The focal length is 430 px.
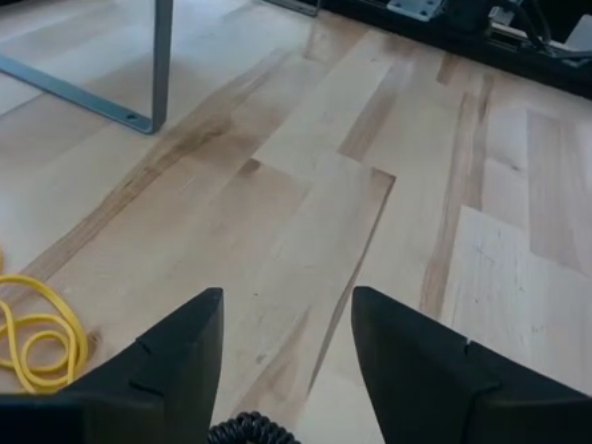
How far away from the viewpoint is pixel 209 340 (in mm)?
82

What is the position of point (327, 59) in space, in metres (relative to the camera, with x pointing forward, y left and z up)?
(0.407, -0.028, 0.151)

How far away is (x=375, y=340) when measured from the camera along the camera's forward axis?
0.094m

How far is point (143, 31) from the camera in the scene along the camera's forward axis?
367 millimetres

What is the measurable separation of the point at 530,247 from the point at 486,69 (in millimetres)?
279

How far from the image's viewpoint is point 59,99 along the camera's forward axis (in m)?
0.268

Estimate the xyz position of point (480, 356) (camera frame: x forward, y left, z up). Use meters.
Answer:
(0.073, -0.030, -0.022)

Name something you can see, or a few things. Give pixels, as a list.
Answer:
- small black coiled ring (256,438)

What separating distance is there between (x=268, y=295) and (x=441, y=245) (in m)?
0.110

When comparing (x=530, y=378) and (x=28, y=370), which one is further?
(x=28, y=370)

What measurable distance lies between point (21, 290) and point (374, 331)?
0.147 metres

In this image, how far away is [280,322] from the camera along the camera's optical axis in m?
0.186

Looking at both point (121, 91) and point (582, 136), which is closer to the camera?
point (121, 91)

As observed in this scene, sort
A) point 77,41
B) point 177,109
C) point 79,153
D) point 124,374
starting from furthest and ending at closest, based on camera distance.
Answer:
point 77,41, point 177,109, point 79,153, point 124,374

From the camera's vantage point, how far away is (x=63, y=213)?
20.0 cm

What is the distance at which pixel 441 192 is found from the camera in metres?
0.289

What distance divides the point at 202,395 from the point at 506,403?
0.049 metres

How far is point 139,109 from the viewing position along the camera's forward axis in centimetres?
27.9
